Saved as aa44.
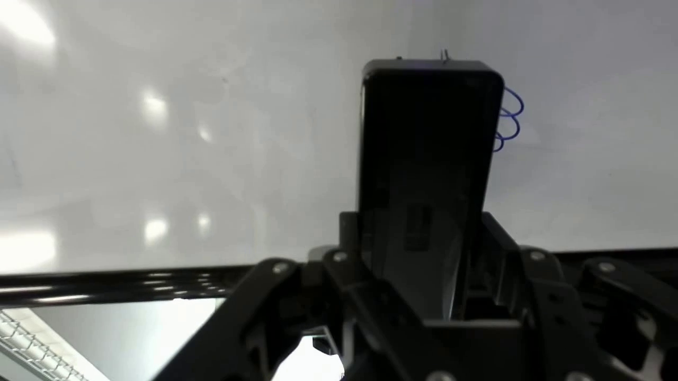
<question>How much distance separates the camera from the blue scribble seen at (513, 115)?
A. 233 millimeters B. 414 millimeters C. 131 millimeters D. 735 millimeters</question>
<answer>A</answer>
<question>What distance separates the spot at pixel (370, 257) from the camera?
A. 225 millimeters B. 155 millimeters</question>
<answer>B</answer>
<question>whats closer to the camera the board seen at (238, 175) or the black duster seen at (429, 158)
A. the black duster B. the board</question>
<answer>A</answer>
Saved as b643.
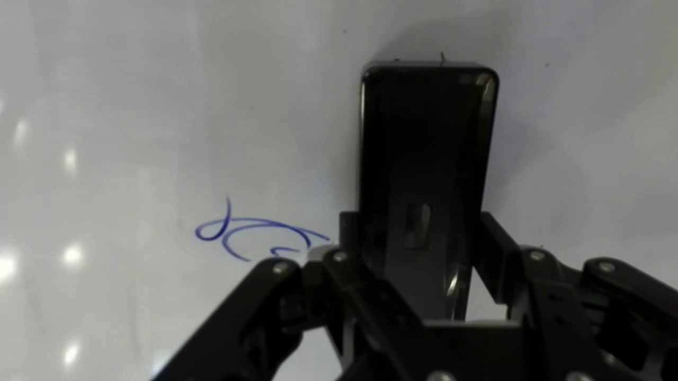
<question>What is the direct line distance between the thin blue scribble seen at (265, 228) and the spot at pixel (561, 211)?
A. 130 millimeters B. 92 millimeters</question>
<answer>A</answer>
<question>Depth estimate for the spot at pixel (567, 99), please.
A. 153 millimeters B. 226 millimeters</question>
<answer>A</answer>
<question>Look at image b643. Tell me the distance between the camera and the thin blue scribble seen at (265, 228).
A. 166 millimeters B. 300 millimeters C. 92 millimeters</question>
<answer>A</answer>
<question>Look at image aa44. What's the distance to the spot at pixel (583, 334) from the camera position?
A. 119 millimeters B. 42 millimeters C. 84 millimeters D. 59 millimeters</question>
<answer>C</answer>
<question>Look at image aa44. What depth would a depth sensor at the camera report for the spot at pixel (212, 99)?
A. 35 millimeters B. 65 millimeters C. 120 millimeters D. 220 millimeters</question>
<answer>D</answer>
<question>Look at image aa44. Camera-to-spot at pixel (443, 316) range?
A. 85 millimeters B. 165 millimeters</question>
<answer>B</answer>
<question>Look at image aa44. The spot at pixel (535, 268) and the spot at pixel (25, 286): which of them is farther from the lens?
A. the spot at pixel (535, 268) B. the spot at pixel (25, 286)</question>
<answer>B</answer>
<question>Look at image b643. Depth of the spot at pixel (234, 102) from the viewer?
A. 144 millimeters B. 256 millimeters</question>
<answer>A</answer>
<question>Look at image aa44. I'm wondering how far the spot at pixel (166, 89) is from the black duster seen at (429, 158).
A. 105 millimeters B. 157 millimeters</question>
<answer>B</answer>
